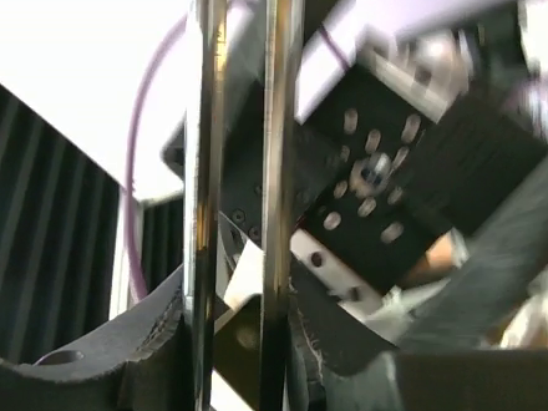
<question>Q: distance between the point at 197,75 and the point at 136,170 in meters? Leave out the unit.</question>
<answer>0.733</answer>
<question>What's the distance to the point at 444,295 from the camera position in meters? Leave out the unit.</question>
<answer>0.164</answer>
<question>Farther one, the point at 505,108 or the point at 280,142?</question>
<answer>point at 505,108</answer>
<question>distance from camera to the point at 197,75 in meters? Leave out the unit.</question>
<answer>0.090</answer>
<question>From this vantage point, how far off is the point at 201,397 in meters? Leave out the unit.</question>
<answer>0.107</answer>
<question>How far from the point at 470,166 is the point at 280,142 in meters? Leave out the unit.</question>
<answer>0.114</answer>
